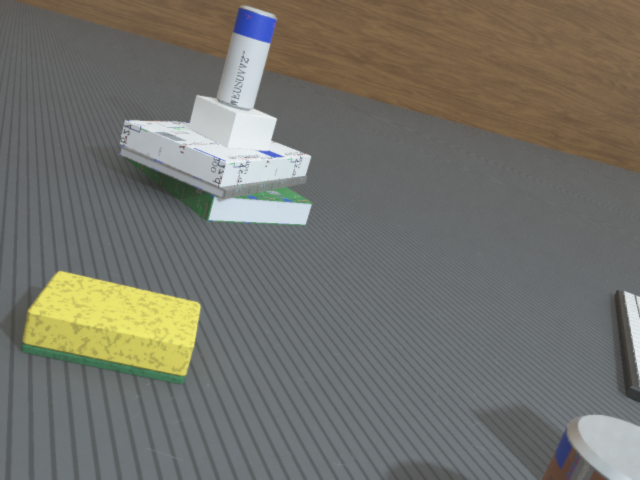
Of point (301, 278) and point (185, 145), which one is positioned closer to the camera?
point (301, 278)

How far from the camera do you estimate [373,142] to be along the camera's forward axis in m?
2.03

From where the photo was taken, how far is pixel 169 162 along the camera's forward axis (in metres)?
0.84

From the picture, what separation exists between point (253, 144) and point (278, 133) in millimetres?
736

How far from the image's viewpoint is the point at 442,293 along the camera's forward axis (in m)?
0.83

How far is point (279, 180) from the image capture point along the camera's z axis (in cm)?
94.7

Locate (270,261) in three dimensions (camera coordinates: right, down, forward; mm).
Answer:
(-57, 25, 756)

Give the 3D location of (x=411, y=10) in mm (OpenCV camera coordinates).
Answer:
(522, -1309, 3740)

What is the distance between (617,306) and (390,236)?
1.180ft

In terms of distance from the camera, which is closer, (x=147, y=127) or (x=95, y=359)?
(x=95, y=359)

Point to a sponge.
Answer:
(112, 327)

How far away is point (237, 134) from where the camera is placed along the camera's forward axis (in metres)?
0.89

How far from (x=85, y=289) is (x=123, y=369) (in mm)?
71

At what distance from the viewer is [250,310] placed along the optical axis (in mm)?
615

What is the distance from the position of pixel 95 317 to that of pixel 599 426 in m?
0.32

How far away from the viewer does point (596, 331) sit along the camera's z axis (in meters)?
0.87

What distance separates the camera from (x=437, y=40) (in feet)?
12.72

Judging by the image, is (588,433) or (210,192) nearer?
(588,433)
